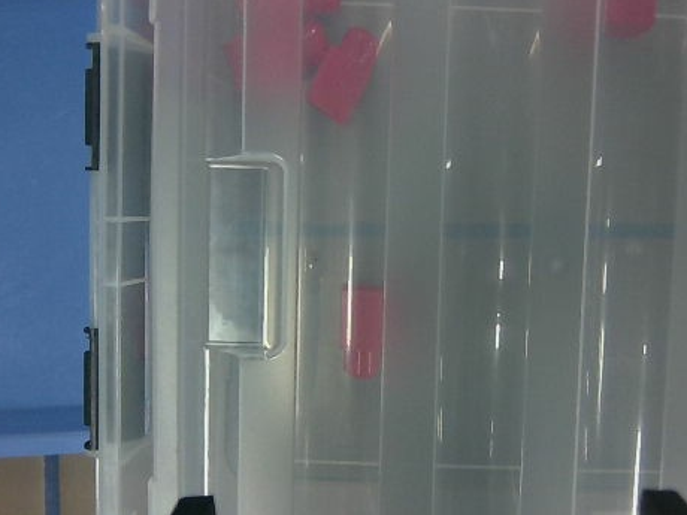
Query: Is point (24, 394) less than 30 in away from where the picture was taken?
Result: yes
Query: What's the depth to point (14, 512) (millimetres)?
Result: Its depth is about 485 mm.
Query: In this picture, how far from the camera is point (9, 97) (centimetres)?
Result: Maybe 46.1 cm.
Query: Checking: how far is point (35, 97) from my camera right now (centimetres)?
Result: 46.0 cm from the camera.
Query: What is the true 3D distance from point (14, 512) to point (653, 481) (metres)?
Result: Close to 0.416 m.
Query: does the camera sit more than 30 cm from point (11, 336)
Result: yes
